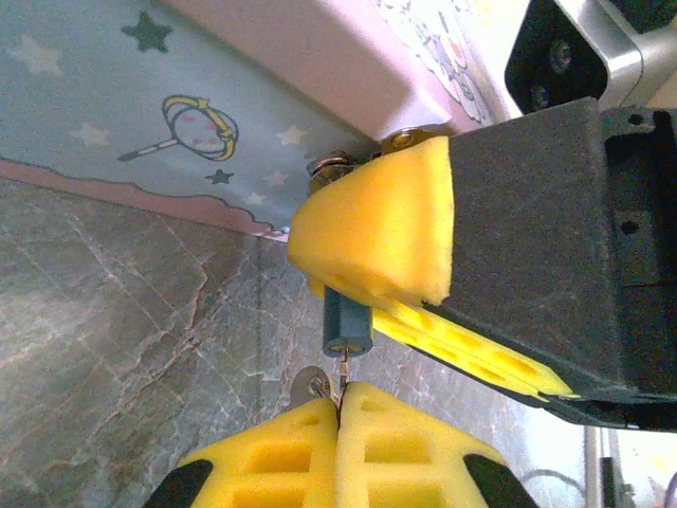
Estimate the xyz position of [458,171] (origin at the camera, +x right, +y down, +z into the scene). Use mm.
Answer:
(24, -16, 81)

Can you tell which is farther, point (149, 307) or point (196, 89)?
point (149, 307)

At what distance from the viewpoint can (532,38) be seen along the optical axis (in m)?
0.13

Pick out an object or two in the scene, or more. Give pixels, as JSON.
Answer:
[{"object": "small ring", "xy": [312, 383]}]

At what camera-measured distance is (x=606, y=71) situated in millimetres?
112

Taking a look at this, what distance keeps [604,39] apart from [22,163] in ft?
0.48

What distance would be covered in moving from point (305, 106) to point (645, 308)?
7.3 centimetres

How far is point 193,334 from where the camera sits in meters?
0.11

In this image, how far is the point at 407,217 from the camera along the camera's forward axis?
0.259 feet

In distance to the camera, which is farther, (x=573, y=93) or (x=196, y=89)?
(x=573, y=93)

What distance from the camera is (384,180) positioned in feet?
0.27

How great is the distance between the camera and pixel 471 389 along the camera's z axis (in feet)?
0.76

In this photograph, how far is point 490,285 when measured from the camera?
73 millimetres

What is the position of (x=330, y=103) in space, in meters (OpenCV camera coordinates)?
(-0.001, -0.027, 0.074)

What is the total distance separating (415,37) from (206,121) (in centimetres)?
4.5

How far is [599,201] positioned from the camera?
2.86 inches

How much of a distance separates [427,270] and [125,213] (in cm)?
7.7

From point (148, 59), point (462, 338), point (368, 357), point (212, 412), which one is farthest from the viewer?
point (368, 357)
